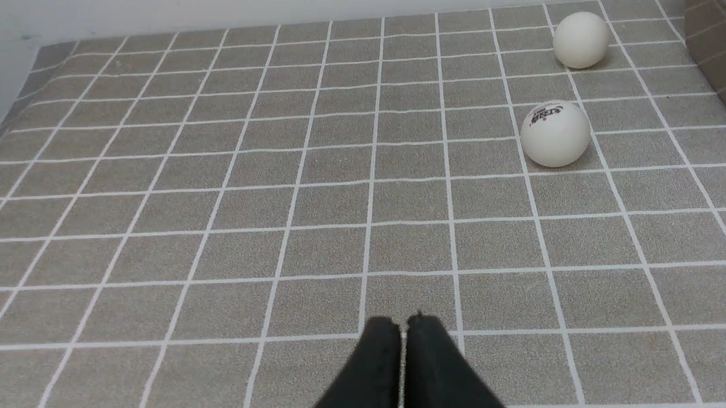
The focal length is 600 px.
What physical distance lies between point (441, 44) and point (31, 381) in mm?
376

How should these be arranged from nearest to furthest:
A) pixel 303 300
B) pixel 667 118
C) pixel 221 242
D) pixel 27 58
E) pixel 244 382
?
pixel 244 382, pixel 303 300, pixel 221 242, pixel 667 118, pixel 27 58

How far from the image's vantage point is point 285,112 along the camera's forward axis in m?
0.44

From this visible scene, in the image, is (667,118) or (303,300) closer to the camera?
(303,300)

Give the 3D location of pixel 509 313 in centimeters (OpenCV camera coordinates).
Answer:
(7.1, 5.3, 28.7)

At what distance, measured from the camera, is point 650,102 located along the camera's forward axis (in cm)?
40.9

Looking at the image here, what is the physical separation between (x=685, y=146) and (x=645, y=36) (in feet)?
0.49

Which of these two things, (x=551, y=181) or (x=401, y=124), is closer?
(x=551, y=181)

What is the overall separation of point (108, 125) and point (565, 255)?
0.34 m

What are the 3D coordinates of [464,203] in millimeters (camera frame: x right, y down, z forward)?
(60, 0, 351)

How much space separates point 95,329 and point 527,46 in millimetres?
373

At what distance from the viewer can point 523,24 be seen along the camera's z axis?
0.51m

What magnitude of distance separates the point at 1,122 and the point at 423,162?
326mm

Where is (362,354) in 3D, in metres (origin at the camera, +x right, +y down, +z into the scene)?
(0.000, 0.025, 0.098)

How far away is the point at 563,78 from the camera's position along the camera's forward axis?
17.52 inches

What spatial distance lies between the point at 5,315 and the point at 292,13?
0.35m

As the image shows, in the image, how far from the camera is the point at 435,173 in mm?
374

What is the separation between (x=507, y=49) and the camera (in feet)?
1.59

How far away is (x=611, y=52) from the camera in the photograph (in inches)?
18.32

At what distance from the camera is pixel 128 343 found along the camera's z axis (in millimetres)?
297

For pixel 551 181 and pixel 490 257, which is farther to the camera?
pixel 551 181

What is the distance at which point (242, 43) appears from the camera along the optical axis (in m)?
0.54

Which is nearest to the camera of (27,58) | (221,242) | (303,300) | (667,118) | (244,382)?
(244,382)
